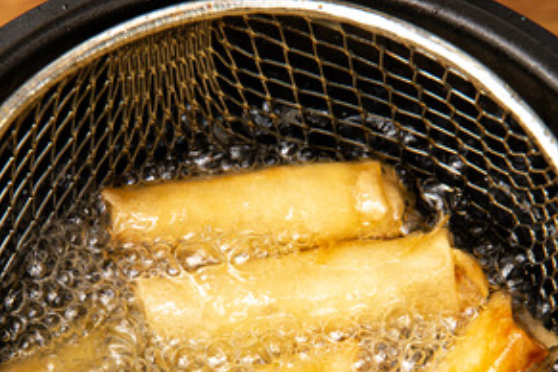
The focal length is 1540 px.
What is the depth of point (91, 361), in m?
0.397
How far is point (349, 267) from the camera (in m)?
0.399
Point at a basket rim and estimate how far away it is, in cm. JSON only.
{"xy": [455, 62], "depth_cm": 37.5}
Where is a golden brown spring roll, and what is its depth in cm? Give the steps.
Position in the image: (313, 290)
Endpoints: (140, 305), (478, 271)
Size in the image = √((478 - 140)² + (305 - 271)²) = 340 px
True size ≈ 8.8 cm
Depth = focal length × true size / size in the image = 1540 × 8.8 / 340 = 39.9 cm
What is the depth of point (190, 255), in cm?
41.5
